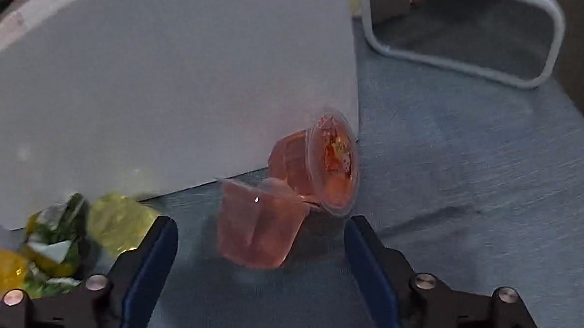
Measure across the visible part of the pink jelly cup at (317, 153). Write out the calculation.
Real size ≈ 3.8 cm
Endpoints: (291, 134), (358, 182)
Size in the image = √((358 − 291)² + (182 − 134)²) = 82 px
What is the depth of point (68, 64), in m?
0.102
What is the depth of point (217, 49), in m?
0.112
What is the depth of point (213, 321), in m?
0.117
